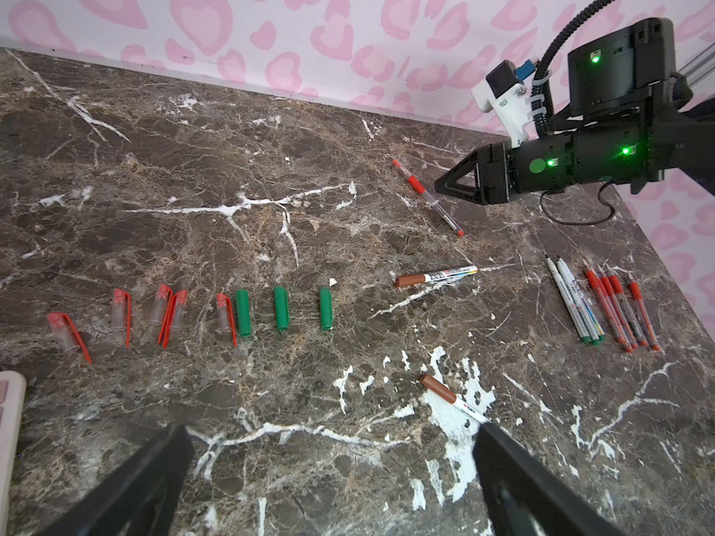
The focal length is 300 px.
Find the distance between point 429,393 and point 4,44. (Unit: cm) Reply in plain English. Looks like 61.1 cm.
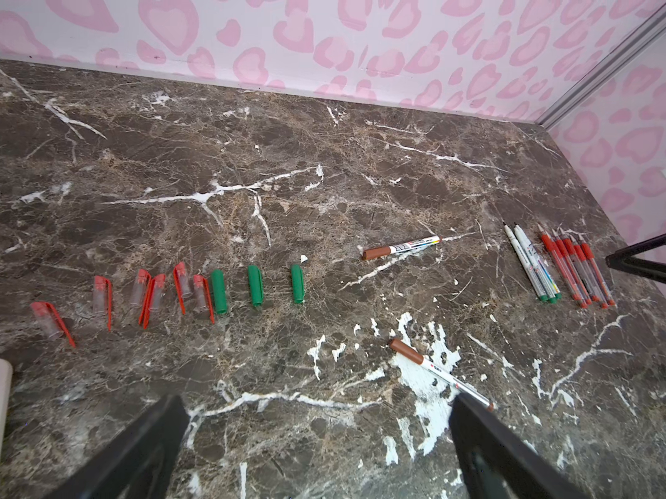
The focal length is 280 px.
Find the distance between point 583,297 and point 145,401. (Unit: cm) Reply in plain English. Looks like 64.7 cm.
